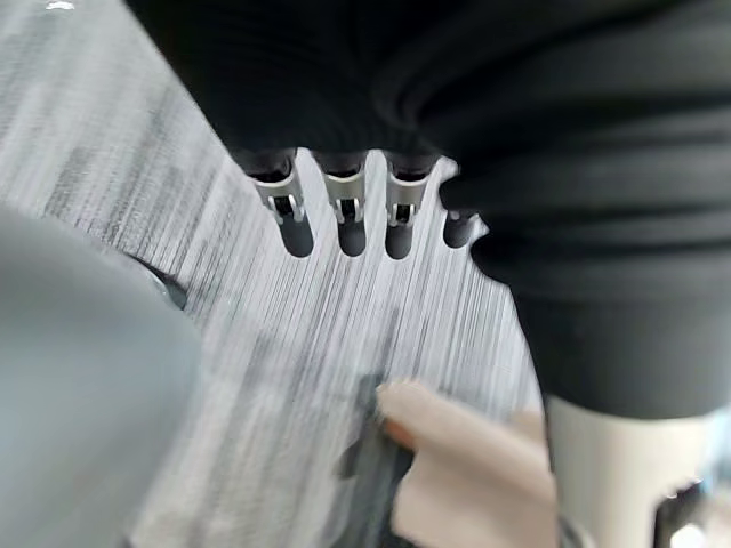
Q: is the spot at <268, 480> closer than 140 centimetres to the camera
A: yes
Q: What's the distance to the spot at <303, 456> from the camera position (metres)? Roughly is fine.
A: approximately 0.59 metres
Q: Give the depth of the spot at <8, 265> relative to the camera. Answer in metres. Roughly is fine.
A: approximately 0.15 metres
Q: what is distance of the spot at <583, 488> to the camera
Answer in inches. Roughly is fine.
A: approximately 3 inches
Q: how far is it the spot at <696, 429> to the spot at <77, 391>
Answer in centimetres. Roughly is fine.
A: approximately 22 centimetres
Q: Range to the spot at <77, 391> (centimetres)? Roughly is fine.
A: approximately 15 centimetres
